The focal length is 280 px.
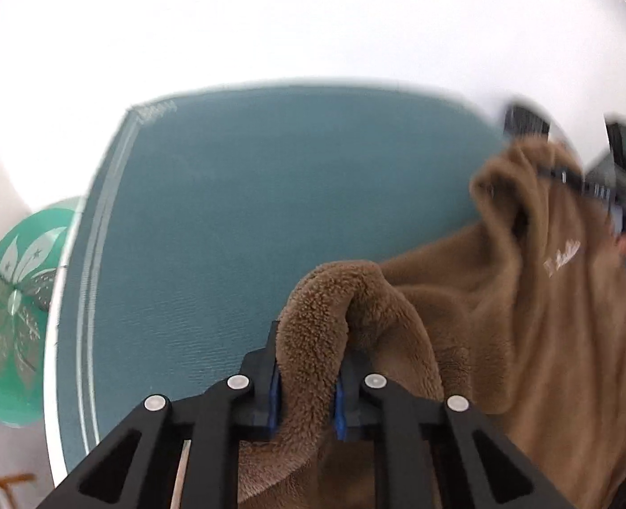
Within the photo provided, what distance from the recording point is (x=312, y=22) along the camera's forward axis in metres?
0.374

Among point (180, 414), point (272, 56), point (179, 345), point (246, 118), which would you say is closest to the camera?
point (180, 414)

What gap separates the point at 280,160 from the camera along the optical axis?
0.238 metres

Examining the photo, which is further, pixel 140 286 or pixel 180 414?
pixel 140 286

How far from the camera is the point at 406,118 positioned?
0.326 m

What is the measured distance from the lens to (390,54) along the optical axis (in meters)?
0.466

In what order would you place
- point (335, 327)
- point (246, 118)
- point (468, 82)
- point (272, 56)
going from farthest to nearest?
point (468, 82), point (272, 56), point (246, 118), point (335, 327)

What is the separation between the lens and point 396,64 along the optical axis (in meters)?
0.491

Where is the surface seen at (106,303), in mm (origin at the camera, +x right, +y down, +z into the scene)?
(-140, 34, 146)

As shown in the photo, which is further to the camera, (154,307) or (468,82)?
(468,82)

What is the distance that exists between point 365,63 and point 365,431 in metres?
0.624

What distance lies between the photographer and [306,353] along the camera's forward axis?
0.083m

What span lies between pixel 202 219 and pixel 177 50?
39.9 centimetres

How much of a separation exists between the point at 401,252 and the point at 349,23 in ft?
1.607

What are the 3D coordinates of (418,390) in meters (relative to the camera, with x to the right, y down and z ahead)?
(0.043, 0.055, 0.095)

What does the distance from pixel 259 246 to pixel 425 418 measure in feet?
0.486

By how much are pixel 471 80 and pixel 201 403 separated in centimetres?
84.7

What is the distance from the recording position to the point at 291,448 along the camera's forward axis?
0.239 feet

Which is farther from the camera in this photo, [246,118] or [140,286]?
[246,118]

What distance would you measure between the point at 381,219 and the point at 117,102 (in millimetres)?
526

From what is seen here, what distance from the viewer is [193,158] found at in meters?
0.233

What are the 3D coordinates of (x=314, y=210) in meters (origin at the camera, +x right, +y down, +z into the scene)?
(0.001, -0.033, 0.207)

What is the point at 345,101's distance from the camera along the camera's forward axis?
1.082 ft
